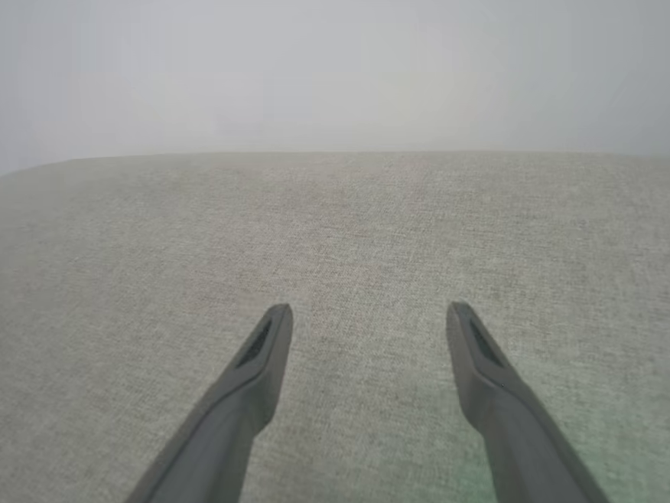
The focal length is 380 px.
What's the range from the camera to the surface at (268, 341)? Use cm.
9 cm
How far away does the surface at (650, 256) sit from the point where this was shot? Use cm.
15 cm
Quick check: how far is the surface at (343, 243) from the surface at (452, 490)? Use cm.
12 cm
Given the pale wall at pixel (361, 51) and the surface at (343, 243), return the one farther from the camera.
the pale wall at pixel (361, 51)
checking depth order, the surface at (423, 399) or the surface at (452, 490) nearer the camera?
the surface at (452, 490)
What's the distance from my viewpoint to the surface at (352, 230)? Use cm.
21 cm
